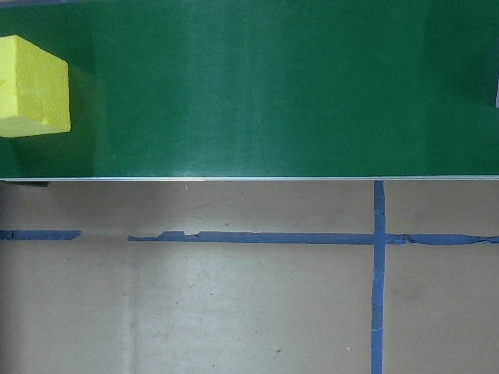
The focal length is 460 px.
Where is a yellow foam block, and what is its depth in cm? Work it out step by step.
Location: (26, 79)
Edge pixels: (27, 41), (27, 135)
Span in pixels = 135 − 41 = 94 px
Physical span ≈ 7.4 cm
Depth = focal length × physical span / span in pixels = 460 × 7.4 / 94 = 36.2 cm
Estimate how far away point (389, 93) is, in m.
0.348
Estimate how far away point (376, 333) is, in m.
0.432
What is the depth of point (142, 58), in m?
0.375
